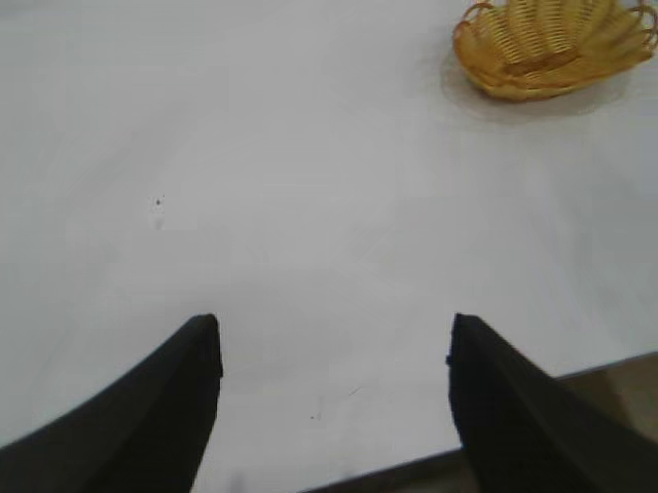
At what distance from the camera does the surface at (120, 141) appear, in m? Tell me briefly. From the lens, the surface at (120, 141) is about 0.464 meters away.
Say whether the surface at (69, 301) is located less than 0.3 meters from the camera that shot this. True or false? False.
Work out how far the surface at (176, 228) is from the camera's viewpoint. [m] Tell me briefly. The z-distance from the camera to the surface at (176, 228) is 0.416 meters.
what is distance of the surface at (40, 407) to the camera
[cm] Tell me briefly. The distance from the camera to the surface at (40, 407) is 35.0 centimeters.
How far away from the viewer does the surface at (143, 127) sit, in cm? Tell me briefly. In this image, the depth of the surface at (143, 127) is roughly 47.1 centimeters.
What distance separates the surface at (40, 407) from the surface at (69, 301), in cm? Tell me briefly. A string stretched from the surface at (40, 407) to the surface at (69, 301) would measure 7.5 centimeters.
